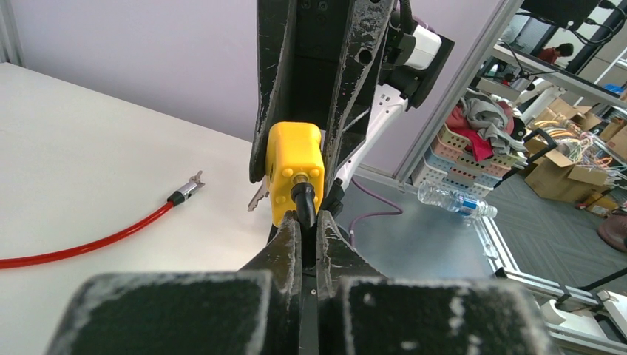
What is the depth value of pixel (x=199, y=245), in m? About 0.532 m.
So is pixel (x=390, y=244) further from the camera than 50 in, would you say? no
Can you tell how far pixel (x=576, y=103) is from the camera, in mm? It's roughly 3888 mm from the lens.
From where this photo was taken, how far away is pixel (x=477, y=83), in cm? 83.9 cm.
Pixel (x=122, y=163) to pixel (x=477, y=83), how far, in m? approx 0.865 m
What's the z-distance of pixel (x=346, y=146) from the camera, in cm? Approximately 20.9 cm.
